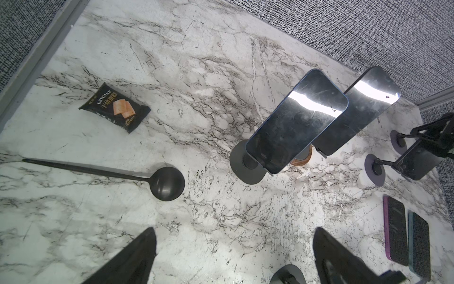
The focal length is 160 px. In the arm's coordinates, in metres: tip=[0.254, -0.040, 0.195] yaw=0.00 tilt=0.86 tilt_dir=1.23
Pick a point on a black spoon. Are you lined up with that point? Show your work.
Black spoon: at (166, 181)
Going straight down, the gripper lands at: (191, 214)
Error right in the image ≈ -0.043 m
Error up in the image ≈ 0.045 m
Image right, in the arm's axes = (cos(yaw), sin(yaw)) = (cos(0.00), sin(0.00)) = (1.000, 0.000)
Image up, in the arm's axes = (-sin(yaw), cos(yaw)) = (0.000, 1.000)
Move = error right × image right + error up × image up = -0.043 × (1.000, 0.000) + 0.045 × (0.000, 1.000) = (-0.043, 0.045) m
Goal = tip + move = (0.254, -0.040) + (-0.043, 0.045) = (0.211, 0.005) m
Distance to move = √((-0.043)² + 0.045²) = 0.062 m
Lined up (within 0.02 m)? 0.062 ≥ 0.02, so no
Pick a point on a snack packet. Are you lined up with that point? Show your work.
Snack packet: at (107, 104)
Going straight down, the gripper lands at: (191, 214)
Error right in the image ≈ -0.136 m
Error up in the image ≈ 0.149 m
Image right, in the arm's axes = (cos(yaw), sin(yaw)) = (cos(0.00), sin(0.00)) = (1.000, 0.000)
Image up, in the arm's axes = (-sin(yaw), cos(yaw)) = (0.000, 1.000)
Move = error right × image right + error up × image up = -0.136 × (1.000, 0.000) + 0.149 × (0.000, 1.000) = (-0.136, 0.149) m
Goal = tip + move = (0.254, -0.040) + (-0.136, 0.149) = (0.118, 0.109) m
Distance to move = √((-0.136)² + 0.149²) = 0.202 m
Lined up (within 0.02 m)? 0.202 ≥ 0.02, so no
